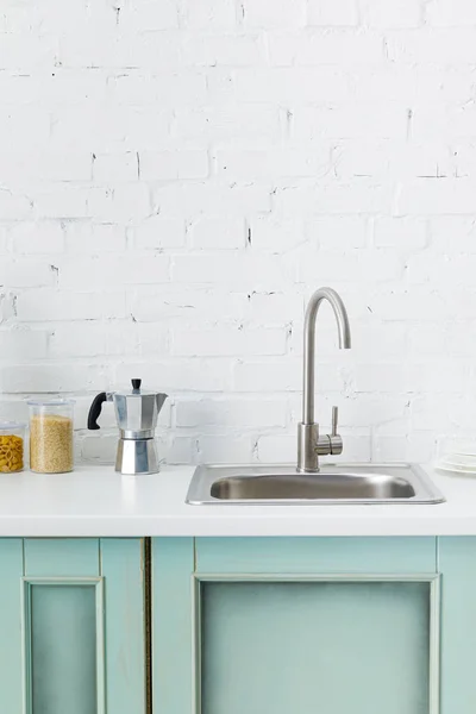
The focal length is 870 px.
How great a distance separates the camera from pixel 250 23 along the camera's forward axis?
2117 millimetres

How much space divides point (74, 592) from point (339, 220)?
107 cm

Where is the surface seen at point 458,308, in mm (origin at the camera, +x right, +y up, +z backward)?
(539, 118, -2135)

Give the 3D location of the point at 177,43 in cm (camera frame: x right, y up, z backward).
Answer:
(-15, 76, -212)

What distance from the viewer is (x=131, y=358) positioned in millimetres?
2162

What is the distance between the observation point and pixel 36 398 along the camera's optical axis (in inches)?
85.6

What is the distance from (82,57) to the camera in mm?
2131

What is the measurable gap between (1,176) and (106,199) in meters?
0.26

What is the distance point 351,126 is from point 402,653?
1.22 meters

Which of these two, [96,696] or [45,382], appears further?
[45,382]

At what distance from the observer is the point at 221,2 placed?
212 centimetres

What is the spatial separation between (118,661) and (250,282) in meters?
0.95

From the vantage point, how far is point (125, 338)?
2160 millimetres

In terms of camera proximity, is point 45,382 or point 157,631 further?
point 45,382

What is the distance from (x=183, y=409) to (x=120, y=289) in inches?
13.2

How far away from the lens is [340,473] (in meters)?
2.04

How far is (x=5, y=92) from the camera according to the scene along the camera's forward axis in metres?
2.13

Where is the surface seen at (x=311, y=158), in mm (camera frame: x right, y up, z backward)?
(178, 482, -2125)

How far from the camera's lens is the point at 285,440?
7.11 feet

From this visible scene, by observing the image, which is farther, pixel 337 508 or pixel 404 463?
pixel 404 463

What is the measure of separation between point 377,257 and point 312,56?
511 mm
